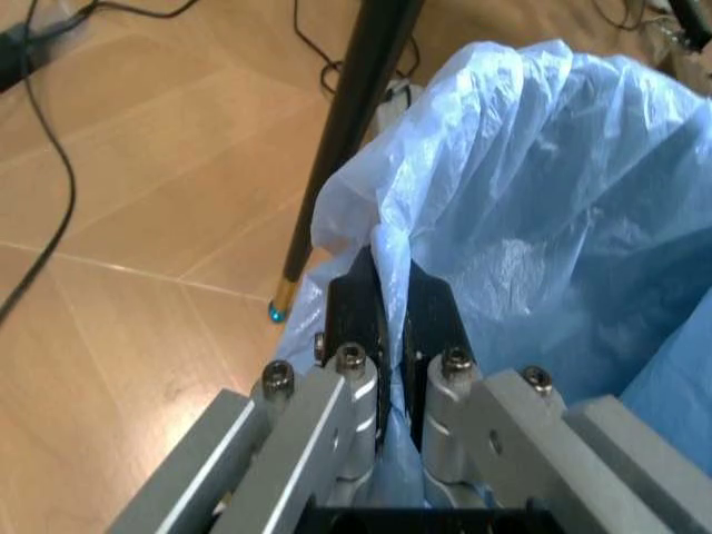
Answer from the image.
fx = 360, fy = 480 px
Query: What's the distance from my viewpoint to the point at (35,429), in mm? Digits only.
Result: 466
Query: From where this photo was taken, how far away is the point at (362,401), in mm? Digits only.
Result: 84
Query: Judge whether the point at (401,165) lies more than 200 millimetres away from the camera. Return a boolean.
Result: false
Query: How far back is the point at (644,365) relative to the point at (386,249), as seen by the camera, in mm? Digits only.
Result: 83
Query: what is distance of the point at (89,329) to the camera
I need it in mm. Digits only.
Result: 523
